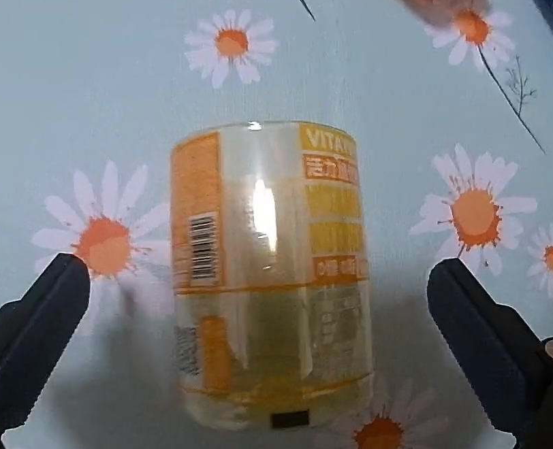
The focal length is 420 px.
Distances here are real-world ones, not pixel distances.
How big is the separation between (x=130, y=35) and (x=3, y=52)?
0.218 ft

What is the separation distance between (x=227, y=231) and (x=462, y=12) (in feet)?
0.60

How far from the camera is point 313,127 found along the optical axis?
0.345ft

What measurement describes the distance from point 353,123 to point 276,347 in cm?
10.8

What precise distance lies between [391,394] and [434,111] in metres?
0.12

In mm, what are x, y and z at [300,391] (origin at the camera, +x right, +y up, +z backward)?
(6, -41, -97)

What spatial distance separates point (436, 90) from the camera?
18.0 centimetres

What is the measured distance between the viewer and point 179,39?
0.17 meters

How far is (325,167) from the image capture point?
10.5 centimetres

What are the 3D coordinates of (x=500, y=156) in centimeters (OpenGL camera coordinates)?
(10.7, 2.8, -17.8)

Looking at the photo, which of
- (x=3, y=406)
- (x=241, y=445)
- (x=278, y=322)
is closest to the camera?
(x=3, y=406)

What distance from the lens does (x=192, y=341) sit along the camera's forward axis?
10.4 cm

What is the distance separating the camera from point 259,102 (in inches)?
6.61

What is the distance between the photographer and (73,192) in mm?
153

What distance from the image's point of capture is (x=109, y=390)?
0.14m

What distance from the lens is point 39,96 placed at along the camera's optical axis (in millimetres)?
157

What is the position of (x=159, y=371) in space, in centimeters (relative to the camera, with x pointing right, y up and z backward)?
(-4.3, -5.7, -14.7)

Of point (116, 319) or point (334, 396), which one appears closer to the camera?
point (334, 396)

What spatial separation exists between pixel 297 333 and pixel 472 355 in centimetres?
4.3

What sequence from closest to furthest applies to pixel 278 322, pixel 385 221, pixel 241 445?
pixel 278 322
pixel 241 445
pixel 385 221

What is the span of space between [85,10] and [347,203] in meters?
0.15

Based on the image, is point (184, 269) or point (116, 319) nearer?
point (184, 269)

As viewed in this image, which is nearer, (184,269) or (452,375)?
(184,269)
